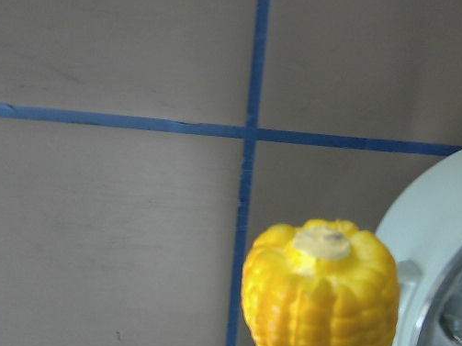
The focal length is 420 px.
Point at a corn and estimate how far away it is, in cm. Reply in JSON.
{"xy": [321, 290], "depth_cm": 11.1}
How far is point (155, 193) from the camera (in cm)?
36.4
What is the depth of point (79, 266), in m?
0.37
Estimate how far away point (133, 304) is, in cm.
38.5
